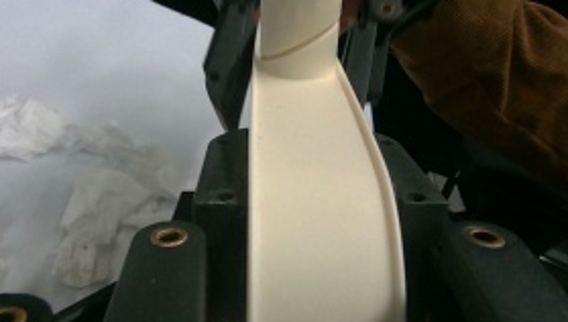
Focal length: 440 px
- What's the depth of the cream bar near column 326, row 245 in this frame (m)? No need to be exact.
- 0.07 m.
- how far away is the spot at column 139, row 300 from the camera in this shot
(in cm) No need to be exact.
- 6 cm.
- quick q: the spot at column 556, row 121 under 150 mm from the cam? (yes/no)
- No.
